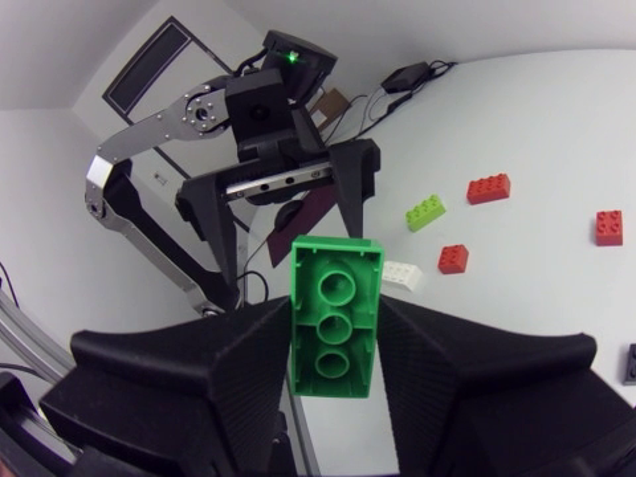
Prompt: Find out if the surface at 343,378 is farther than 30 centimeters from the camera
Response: No.

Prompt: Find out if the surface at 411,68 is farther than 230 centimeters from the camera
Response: No.

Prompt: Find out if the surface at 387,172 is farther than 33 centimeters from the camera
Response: Yes.

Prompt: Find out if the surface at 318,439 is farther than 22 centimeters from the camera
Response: Yes.

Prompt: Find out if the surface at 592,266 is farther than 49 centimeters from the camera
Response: No.

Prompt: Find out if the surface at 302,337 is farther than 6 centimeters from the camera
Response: Yes.

